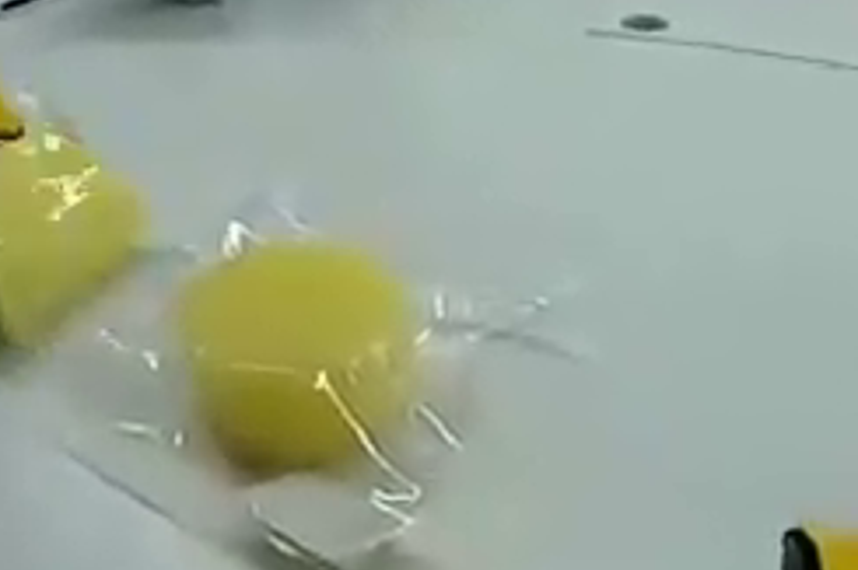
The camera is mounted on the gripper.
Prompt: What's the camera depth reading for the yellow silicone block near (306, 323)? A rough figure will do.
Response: 0.23 m

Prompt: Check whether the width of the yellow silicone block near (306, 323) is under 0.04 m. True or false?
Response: false

